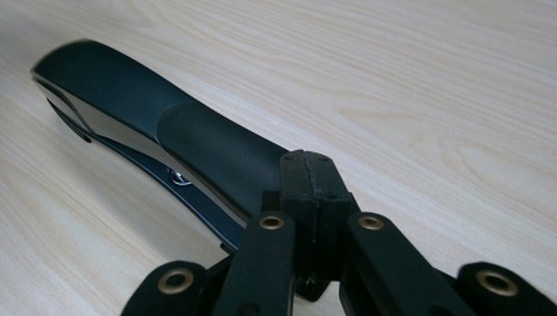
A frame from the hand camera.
| camera range to pixel <221, 161> | 4.8in |
| depth gap pixel <179, 52> vs pixel <38, 285> | 3.9in |
| pixel <185, 200> depth estimate | 7.0in |
| depth separation pixel <221, 134> to pixel <34, 173> | 2.9in |
| pixel <450, 217> distance to camera | 7.4in |
